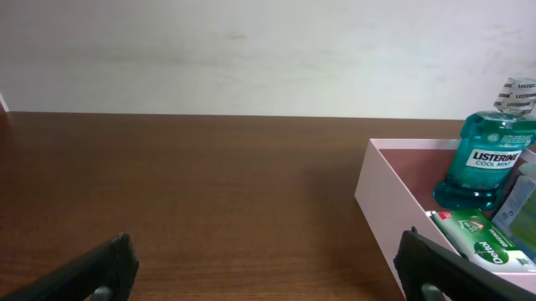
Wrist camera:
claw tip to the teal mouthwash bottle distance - 13.3 inches.
